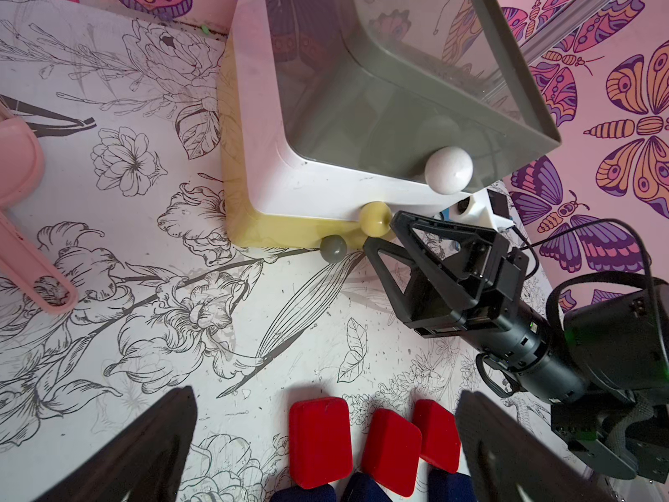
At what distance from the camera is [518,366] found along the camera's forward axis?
0.222m

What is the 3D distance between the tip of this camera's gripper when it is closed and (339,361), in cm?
21.0

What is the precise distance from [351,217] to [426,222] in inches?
2.68

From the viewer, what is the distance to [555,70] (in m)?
0.604

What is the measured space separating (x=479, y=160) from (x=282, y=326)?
217 mm

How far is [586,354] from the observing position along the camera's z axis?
0.203 m

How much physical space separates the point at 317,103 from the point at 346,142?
28 millimetres

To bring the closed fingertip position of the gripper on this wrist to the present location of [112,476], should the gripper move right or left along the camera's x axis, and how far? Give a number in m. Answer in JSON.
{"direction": "left", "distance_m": 0.046}

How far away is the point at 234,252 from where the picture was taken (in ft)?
0.898

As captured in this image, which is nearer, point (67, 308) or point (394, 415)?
point (67, 308)

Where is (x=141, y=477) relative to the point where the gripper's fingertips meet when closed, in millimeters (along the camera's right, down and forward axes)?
(-44, 2, -29)

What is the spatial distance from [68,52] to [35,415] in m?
0.282

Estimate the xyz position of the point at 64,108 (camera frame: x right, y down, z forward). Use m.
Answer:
(-0.231, -0.114, 0.233)

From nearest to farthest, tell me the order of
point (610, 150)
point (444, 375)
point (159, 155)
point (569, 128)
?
point (159, 155) < point (444, 375) < point (610, 150) < point (569, 128)

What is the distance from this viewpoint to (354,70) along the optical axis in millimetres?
125

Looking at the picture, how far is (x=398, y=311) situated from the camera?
0.838 ft

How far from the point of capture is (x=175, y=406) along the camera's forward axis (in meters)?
0.082

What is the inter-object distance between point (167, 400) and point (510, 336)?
21.6 cm

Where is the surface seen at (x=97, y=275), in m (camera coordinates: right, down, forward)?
(-0.181, 0.018, 0.211)

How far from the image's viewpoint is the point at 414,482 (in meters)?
0.276

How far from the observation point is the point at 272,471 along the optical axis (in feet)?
0.773

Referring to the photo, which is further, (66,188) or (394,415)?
(394,415)

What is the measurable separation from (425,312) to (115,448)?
216 mm

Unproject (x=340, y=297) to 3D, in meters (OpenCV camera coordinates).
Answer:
(0.006, 0.049, 0.322)

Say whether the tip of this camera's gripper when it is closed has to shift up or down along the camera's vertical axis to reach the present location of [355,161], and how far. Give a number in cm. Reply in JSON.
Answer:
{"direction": "up", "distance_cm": 10.3}

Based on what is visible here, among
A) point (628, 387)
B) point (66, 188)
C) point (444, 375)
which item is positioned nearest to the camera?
point (628, 387)

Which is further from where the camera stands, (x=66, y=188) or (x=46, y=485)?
(x=66, y=188)
